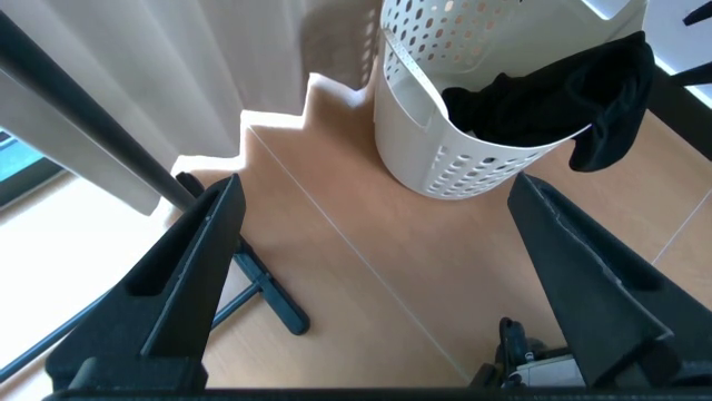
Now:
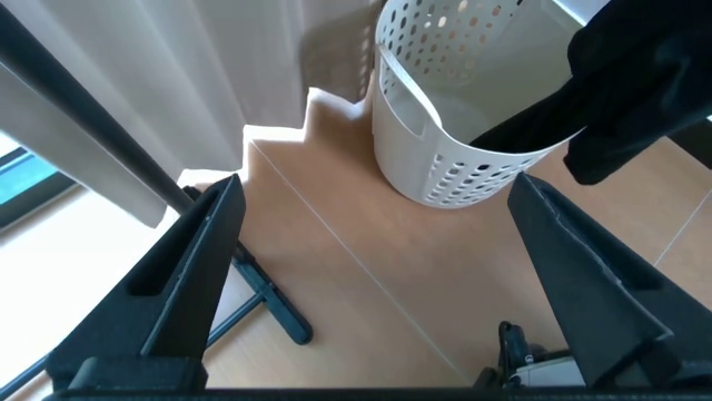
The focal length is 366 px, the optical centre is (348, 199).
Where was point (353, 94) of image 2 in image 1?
[355, 80]
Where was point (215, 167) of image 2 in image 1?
[211, 154]
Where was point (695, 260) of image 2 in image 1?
[695, 256]
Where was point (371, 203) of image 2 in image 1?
[370, 192]
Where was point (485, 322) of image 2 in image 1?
[484, 314]
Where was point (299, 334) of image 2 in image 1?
[296, 325]
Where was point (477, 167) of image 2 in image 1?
[482, 160]
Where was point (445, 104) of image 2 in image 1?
[450, 92]
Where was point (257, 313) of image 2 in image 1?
[254, 303]
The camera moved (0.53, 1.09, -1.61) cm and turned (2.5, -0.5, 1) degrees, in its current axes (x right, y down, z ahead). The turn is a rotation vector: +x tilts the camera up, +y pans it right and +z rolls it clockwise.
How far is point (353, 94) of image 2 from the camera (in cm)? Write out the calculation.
Match in image 1: (355, 80)
Lens distortion: small
With the camera's turn undone = (355, 80) rotated by (-2.5, 0.5, -1) degrees = (356, 97)
Disparity in x = 356 - 353 = 3 px, too small to triangulate
Depth by eye ~ 87.1 cm
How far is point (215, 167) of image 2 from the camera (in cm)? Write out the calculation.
Match in image 1: (211, 154)
Lens distortion: small
With the camera's turn undone = (211, 154) rotated by (-2.5, 0.5, -1) degrees = (215, 173)
Disparity in y = 173 - 167 = 6 px, too small to triangulate
Depth by eye ~ 77.7 cm
